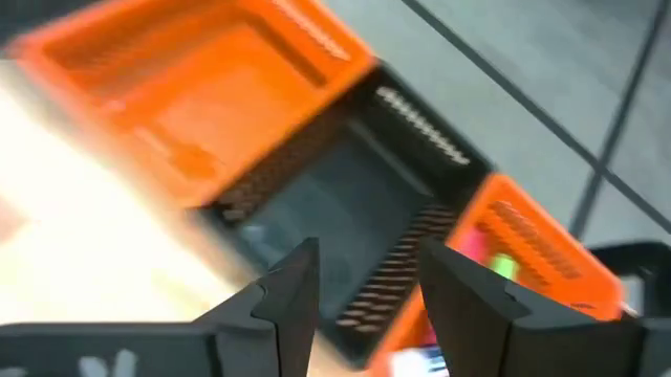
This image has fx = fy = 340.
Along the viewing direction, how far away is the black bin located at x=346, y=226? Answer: 9.2in
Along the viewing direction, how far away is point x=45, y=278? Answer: 7.0in
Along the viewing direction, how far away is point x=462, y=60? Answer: 64.1in
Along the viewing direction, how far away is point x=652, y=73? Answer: 84.0in
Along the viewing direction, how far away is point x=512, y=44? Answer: 70.7in
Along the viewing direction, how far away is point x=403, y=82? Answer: 8.9in
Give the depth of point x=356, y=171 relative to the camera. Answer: 9.9in
